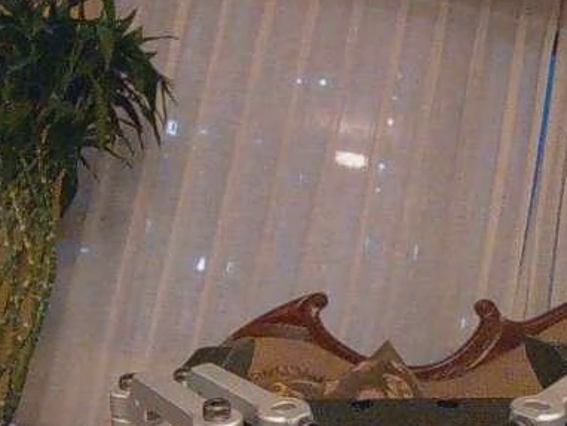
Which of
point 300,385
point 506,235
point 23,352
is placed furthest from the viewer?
point 506,235

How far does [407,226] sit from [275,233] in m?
0.581

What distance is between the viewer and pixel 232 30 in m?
2.666

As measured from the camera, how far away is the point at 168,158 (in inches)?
103.78

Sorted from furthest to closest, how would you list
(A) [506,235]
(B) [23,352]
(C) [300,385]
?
(A) [506,235], (B) [23,352], (C) [300,385]

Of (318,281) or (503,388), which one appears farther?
(318,281)

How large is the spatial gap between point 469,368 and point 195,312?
121.3cm

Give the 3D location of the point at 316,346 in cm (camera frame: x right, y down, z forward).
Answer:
(11.1, 43.3, 189.9)

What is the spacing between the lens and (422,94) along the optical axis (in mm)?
2585

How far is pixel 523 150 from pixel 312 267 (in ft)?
3.575

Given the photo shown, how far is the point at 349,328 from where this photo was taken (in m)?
2.545

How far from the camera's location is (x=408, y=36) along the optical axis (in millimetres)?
2613

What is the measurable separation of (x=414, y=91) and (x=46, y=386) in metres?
2.014

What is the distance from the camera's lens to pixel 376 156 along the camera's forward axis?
101.45 inches

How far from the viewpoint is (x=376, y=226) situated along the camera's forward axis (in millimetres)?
2557

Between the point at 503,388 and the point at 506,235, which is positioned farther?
the point at 506,235

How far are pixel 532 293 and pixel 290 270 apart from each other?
1.085 metres

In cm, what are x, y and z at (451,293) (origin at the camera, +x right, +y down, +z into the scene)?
(74.5, 35.5, 252.0)

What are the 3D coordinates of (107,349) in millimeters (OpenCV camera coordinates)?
(-732, 576, 2579)

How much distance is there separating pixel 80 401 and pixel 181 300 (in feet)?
1.907

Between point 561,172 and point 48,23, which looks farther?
point 561,172

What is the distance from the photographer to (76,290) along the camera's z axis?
259.9 cm

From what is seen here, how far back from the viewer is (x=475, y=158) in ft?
8.359
